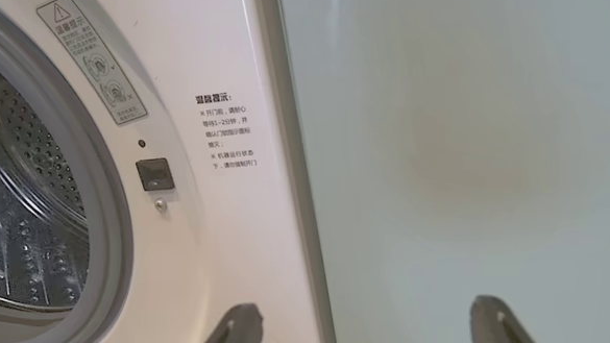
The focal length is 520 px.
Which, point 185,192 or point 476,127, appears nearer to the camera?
point 476,127

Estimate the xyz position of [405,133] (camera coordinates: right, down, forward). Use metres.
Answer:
(0.060, -0.022, 0.307)

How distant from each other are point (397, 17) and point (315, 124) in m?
0.076

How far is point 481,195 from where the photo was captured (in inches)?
12.25

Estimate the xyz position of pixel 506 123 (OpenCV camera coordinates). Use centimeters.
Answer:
(11.7, -2.8, 29.4)

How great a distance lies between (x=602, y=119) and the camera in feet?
0.933

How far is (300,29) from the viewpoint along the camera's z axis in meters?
0.297

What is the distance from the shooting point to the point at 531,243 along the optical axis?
1.038ft

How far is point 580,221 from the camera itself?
12.06 inches

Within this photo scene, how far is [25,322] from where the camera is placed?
1.568 feet

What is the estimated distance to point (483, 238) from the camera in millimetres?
321

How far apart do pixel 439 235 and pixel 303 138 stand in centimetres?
10.7

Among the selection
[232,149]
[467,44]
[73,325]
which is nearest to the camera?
[467,44]

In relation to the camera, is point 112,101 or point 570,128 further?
point 112,101

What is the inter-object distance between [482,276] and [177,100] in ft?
0.734

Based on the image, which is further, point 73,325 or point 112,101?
point 73,325

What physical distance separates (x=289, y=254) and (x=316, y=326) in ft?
0.208

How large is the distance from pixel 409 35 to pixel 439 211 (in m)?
0.107

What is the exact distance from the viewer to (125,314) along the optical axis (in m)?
0.421

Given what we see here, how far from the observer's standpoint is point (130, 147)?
362mm

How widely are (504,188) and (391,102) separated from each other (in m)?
0.088

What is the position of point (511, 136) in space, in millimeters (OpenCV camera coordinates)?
(121, -21, 296)

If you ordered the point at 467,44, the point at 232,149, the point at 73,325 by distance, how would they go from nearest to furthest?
the point at 467,44, the point at 232,149, the point at 73,325
